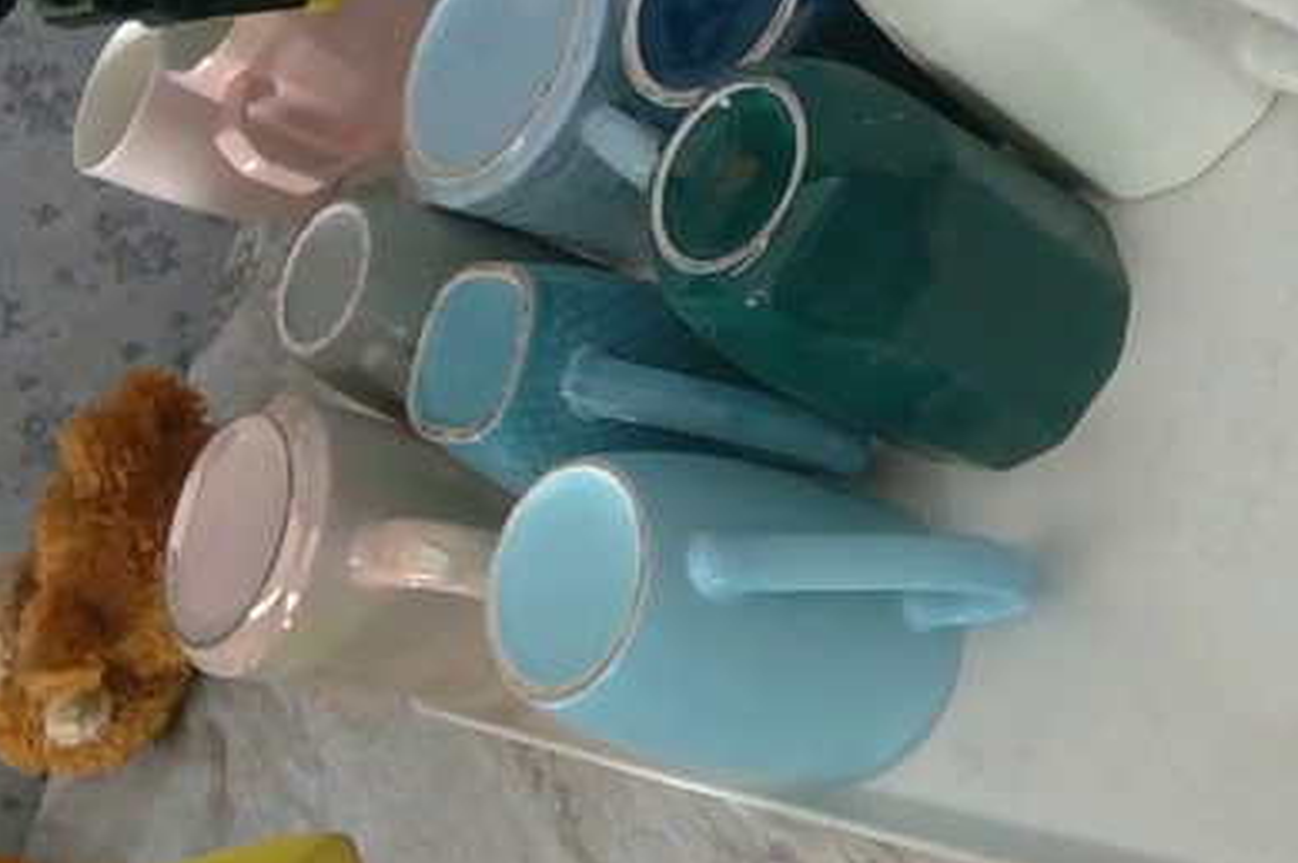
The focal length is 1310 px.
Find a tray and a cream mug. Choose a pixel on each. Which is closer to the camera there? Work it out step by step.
Tray: at (1242, 667), depth ≈ 30.1 cm
Cream mug: at (329, 540), depth ≈ 36.3 cm
Compare the depths: 30.1 < 36.3
Closer to the camera: tray
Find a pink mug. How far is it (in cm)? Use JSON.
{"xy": [232, 115], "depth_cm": 50.1}
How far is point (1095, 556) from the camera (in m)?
0.332
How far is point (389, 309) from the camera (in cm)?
40.3
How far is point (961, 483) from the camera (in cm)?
36.5
